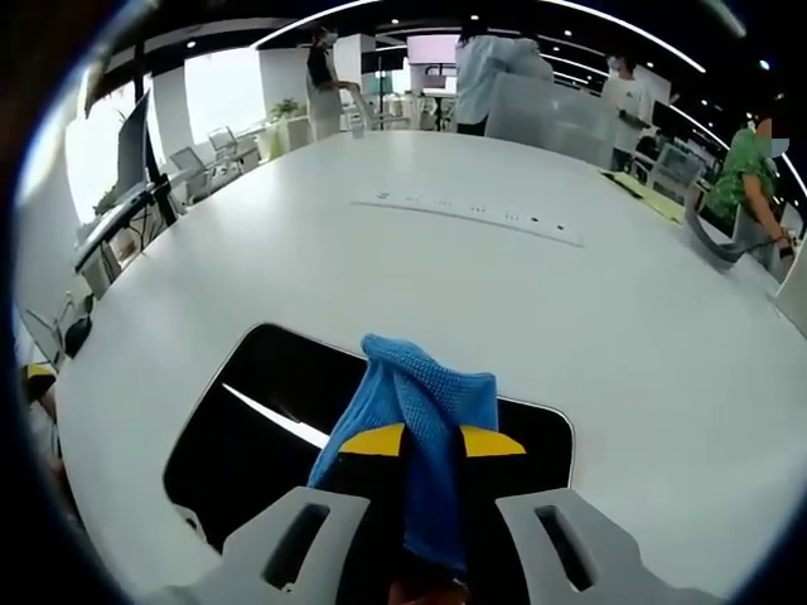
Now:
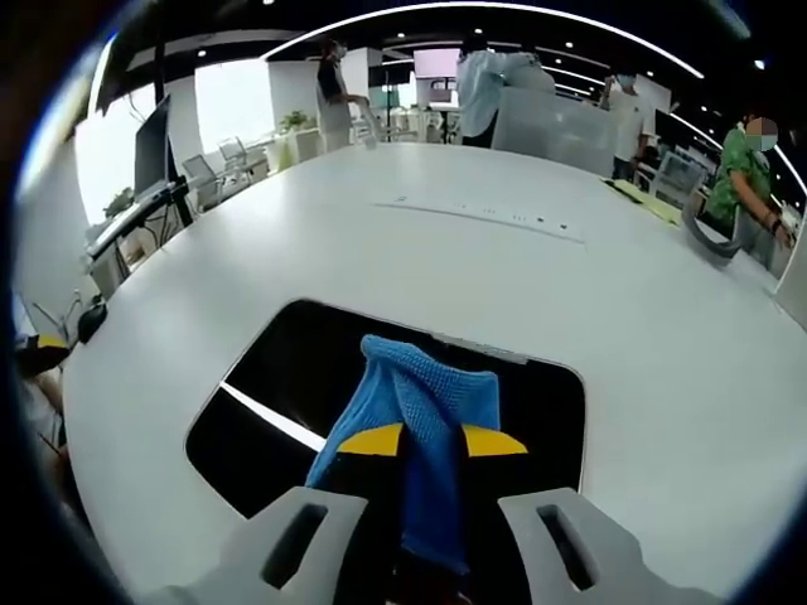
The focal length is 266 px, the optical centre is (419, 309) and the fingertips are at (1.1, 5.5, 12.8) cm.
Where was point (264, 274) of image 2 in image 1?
[248, 278]
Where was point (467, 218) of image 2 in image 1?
[456, 218]
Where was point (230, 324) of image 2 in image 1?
[213, 327]
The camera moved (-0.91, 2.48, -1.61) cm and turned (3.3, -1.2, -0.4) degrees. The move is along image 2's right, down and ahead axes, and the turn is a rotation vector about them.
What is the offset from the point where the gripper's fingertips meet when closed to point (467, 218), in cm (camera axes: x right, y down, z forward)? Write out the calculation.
Same point in image 1: (456, 218)
Lens distortion: small
Corrected for the turn = (456, 218) rotated by (-3.3, 1.2, 0.4) degrees = (462, 235)
Disparity in y = 235 - 218 = 17 px
Pixels from centre = 235 - 309 = -74 px
Depth = (focal length * move down - pixels from centre * move ahead) / disparity = (266 * 2.48 - (-74) * (-1.61)) / 17 = (659.68 - 119.14) / 17 = 540.54 / 17 = 31.8 cm
Right of the camera: about 6.0 cm
Down from the camera: about -11.4 cm
From the fingertips = (right, down, depth) - fingertips = (6.0, -11.4, 31.8) - (1.1, 5.5, 12.8) = (4.9, -16.9, 19.0) cm
If I closed now, would that point be between the fingertips? no
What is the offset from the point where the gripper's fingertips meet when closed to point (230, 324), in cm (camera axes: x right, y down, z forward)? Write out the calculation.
Same point in image 1: (213, 327)
Lens distortion: too large to triangulate
Depth by eye: about 19.2 cm
Right of the camera: about -16.8 cm
Down from the camera: about 1.4 cm
From the fingertips = (right, down, depth) - fingertips = (-16.8, 1.4, 19.2) - (1.1, 5.5, 12.8) = (-17.9, -4.1, 6.4) cm
If I closed now, would that point be between the fingertips? no
